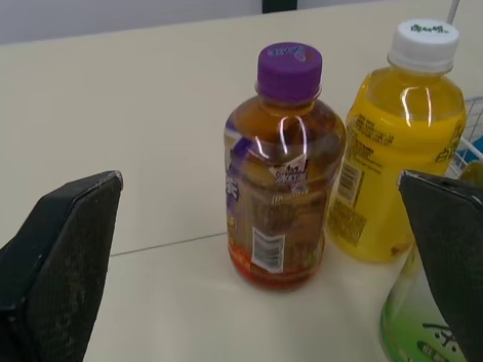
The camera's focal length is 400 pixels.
| the purple cap at column 288, row 65 width | 2.8cm. |
| distance camera to the purple cap at column 288, row 65 | 18.0cm. |
| the yellow bottle at column 406, row 118 depth estimate | 20.2cm. |
| the purple cap at column 288, row 65 → the yellow bottle at column 406, row 118 length | 7.0cm. |
